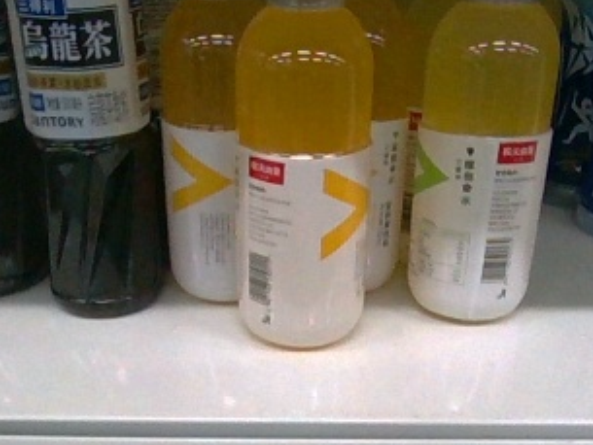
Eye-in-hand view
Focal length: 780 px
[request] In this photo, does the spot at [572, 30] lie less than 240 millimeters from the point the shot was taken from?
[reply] no
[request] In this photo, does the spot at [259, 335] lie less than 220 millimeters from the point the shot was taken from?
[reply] no
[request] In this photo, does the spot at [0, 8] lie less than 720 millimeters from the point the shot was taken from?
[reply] yes
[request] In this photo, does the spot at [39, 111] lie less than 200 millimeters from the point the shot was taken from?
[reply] no
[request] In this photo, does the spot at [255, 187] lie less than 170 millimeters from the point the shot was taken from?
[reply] no
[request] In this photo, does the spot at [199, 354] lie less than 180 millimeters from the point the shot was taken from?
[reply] no
